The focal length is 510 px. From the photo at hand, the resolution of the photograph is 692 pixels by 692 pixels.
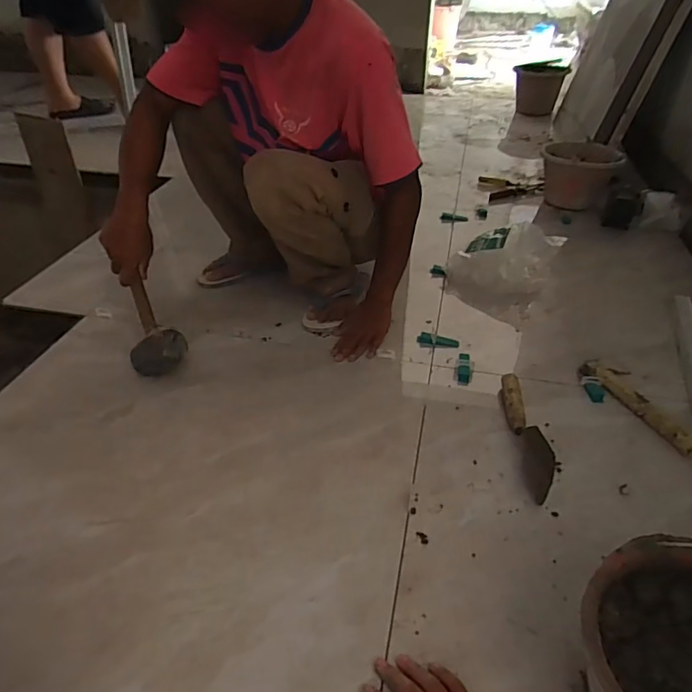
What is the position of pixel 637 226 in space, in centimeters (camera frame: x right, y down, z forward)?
(85.5, -35.2, 148.4)

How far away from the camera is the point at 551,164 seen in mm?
1586

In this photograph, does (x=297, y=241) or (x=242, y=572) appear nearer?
(x=242, y=572)

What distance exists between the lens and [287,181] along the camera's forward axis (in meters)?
0.829

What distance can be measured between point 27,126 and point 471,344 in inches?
66.91

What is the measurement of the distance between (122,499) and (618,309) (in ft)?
4.144

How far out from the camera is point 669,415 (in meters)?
0.909

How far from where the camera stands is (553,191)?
1.593 m

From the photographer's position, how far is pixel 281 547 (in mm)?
711

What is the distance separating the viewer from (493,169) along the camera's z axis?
1921 millimetres

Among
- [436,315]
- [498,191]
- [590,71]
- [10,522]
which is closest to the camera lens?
[10,522]

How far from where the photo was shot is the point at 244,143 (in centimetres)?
103.3

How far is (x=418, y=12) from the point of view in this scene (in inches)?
96.95

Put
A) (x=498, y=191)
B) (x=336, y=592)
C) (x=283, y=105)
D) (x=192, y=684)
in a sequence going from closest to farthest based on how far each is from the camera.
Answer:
(x=192, y=684) → (x=336, y=592) → (x=283, y=105) → (x=498, y=191)

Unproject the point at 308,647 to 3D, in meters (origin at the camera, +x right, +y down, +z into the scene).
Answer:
(-0.044, 0.360, 0.603)

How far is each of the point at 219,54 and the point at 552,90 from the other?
1954 mm

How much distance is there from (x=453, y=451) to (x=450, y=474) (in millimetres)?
45

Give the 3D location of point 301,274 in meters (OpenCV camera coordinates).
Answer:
(-0.093, -0.152, 1.068)

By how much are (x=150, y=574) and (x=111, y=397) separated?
0.391 metres

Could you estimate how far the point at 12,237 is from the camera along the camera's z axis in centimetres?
200.2

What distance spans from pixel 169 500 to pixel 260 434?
0.594 ft
